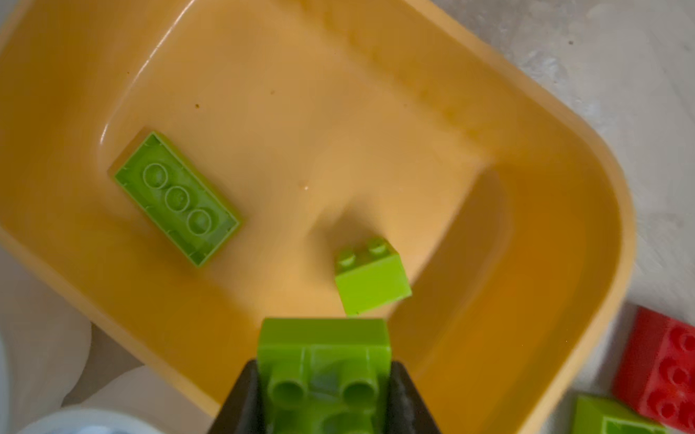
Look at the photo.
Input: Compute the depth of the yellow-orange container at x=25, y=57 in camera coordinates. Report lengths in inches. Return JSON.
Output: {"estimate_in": 5}
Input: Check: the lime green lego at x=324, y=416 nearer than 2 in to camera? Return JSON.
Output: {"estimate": false}
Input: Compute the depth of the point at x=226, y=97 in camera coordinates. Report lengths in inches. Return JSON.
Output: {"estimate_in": 7}
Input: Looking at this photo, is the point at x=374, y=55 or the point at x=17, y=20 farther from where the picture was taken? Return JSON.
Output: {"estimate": "point at x=374, y=55"}
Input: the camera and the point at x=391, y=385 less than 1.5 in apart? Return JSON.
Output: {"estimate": false}
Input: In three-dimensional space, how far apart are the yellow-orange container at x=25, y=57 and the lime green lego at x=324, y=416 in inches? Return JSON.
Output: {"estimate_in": 7}
